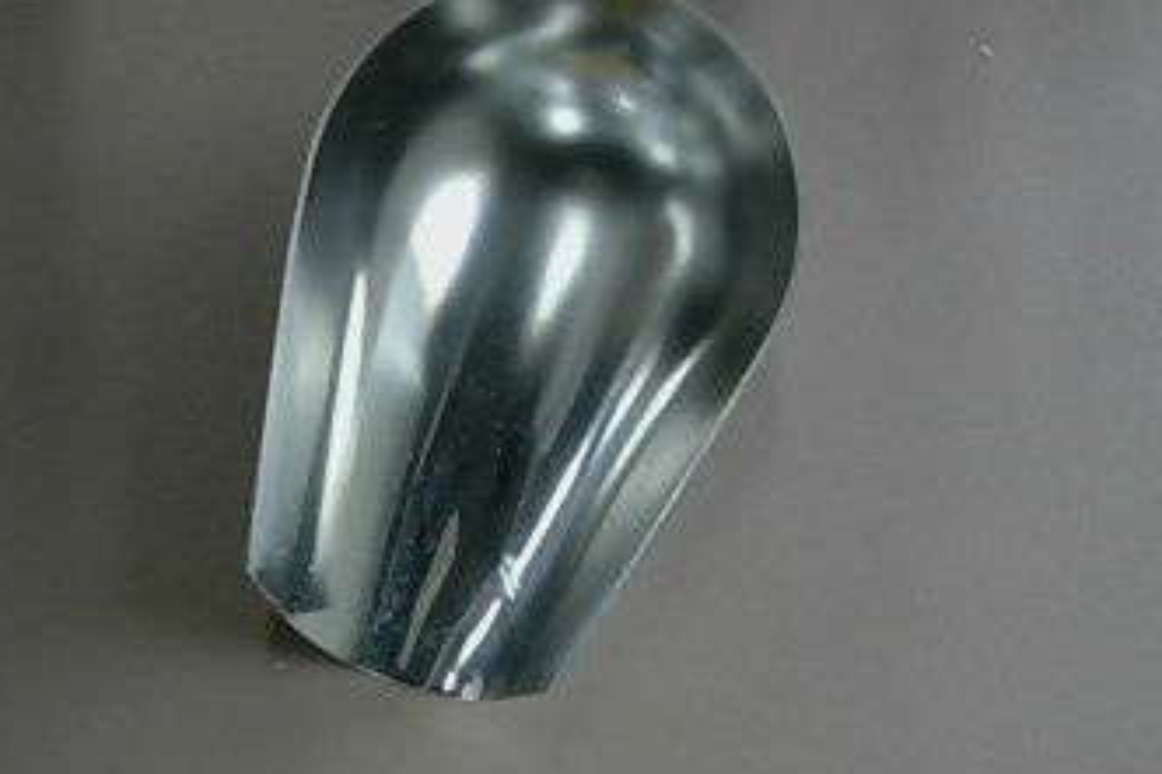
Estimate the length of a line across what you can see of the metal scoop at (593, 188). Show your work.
True size: about 9.3 cm
Edges: (317, 133), (794, 229)
Size in pixels = sqrt((794 - 317)^2 + (229 - 133)^2) = 487 px
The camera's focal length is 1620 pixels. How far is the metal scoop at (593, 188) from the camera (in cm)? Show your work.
Depth = focal length * true size / size in pixels = 1620 * 9.3 / 487 = 30.9 cm
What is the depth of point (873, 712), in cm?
34.7
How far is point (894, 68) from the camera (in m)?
0.354
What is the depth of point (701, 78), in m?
0.311
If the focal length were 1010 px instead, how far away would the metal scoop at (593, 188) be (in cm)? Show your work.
Depth = focal length * true size / size in pixels = 1010 * 9.3 / 487 = 19.3 cm
